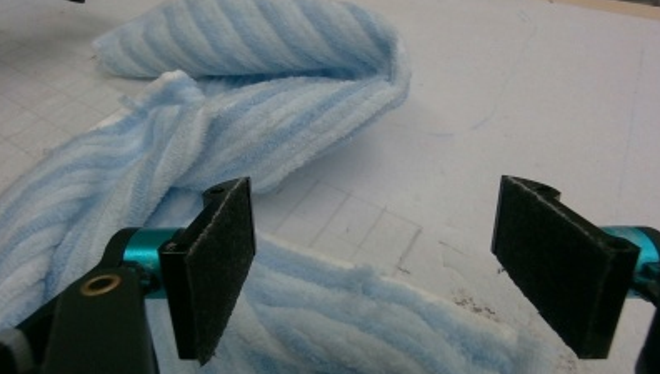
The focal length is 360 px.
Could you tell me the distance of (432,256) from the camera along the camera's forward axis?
6.29 inches

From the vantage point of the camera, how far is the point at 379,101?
16.9 centimetres

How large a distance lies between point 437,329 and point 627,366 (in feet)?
0.216

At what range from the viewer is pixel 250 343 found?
5.53 inches

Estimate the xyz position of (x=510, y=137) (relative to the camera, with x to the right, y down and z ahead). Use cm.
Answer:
(10.2, -2.8, 20.2)

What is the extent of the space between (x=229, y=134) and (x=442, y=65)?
0.161m

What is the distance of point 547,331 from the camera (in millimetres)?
136

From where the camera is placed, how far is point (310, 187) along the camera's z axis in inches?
7.45

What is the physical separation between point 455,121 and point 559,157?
0.191 ft

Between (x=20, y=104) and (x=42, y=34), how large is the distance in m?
0.111

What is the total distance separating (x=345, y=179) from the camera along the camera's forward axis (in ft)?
0.629

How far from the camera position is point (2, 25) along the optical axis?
0.342 metres

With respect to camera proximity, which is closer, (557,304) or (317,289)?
(557,304)

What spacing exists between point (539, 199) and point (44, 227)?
198mm

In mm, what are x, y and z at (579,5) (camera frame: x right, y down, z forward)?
(206, -149, 293)

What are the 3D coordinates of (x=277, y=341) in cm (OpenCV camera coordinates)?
(-2.0, 6.0, 14.0)

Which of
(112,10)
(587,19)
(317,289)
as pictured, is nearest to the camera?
(317,289)

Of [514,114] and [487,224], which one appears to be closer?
[487,224]

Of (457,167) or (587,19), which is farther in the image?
(587,19)

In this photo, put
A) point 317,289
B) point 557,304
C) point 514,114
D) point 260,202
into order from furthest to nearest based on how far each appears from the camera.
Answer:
point 514,114 → point 260,202 → point 317,289 → point 557,304

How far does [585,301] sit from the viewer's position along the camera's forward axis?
0.068 m

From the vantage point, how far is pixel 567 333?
0.073 metres

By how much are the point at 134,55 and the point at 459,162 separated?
230 millimetres
